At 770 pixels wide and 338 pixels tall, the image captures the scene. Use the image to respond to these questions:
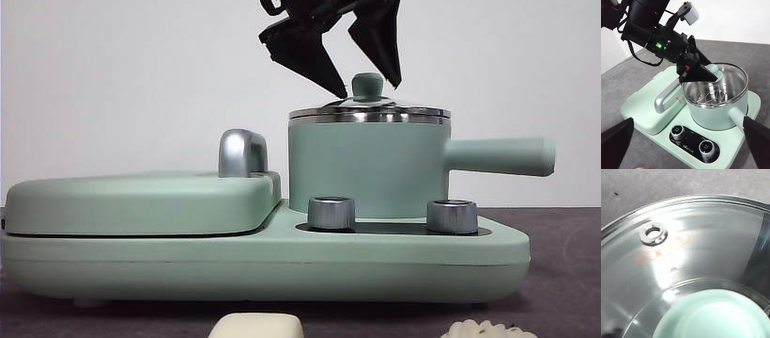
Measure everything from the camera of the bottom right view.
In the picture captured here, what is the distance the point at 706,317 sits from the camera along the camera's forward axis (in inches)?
4.53

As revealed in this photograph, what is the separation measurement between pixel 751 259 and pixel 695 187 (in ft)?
0.614

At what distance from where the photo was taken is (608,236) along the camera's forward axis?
6.75 inches

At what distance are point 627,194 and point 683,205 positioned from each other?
18.3 cm

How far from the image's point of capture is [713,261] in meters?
0.179

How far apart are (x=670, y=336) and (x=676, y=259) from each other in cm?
5.9

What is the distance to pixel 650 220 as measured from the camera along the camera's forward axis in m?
0.175

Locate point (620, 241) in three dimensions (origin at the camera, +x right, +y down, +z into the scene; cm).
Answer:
(-3.1, -0.6, 17.3)

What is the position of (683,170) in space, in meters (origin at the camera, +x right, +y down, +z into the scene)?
(-0.002, -0.084, 0.358)

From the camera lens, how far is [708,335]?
113 millimetres

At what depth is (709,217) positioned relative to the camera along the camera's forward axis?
17.6 cm

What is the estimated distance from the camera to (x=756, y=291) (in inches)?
7.09

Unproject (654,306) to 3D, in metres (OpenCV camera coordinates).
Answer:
(-0.015, 0.027, 0.178)

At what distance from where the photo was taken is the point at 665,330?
128 millimetres

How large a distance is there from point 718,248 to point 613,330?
0.065 meters

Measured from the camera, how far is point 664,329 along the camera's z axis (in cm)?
12.9
